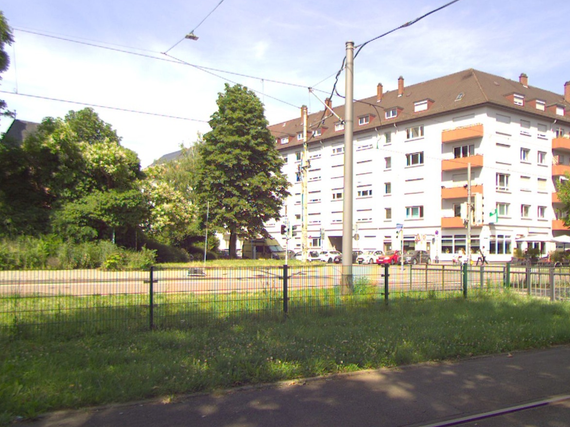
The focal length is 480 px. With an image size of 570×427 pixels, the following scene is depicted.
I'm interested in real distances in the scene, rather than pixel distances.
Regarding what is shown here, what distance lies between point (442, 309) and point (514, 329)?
8.31 feet

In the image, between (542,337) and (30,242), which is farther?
(30,242)

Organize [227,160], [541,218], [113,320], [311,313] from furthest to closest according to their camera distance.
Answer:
1. [541,218]
2. [227,160]
3. [311,313]
4. [113,320]

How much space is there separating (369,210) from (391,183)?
14.6ft

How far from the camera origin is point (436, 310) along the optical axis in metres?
9.64

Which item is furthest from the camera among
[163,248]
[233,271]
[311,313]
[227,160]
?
[227,160]

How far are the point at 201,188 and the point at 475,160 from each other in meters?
27.3

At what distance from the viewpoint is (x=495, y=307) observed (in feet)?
32.6

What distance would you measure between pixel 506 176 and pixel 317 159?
23907 millimetres

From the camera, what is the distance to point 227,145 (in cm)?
4422

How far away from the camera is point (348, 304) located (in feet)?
34.7

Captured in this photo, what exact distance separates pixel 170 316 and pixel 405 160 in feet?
162

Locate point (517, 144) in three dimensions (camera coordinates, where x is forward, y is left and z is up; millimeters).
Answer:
(50655, -24564, 6950)

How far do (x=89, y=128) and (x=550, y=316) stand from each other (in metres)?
67.2

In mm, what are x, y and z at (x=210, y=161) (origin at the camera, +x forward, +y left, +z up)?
(47807, 7353, 4916)

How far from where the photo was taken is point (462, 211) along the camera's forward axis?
17.4m

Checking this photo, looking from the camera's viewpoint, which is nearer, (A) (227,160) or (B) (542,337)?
(B) (542,337)

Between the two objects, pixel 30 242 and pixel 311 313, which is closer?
pixel 311 313

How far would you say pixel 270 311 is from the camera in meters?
9.06

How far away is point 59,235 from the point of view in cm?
3199

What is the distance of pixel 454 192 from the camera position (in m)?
48.5

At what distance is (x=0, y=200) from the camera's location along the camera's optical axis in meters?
31.8

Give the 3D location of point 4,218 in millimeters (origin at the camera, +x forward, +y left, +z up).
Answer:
(31434, 18435, -319)
